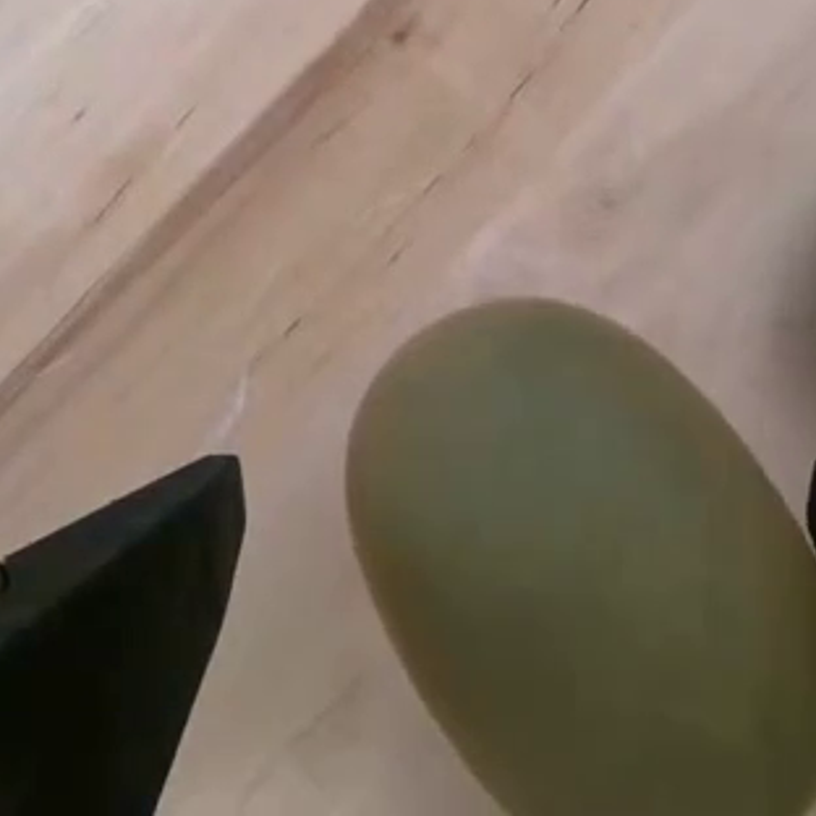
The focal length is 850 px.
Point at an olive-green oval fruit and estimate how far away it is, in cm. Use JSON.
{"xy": [597, 581], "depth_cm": 9.5}
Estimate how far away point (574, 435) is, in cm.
10.2
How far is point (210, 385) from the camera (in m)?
0.145
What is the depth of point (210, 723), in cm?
13.4
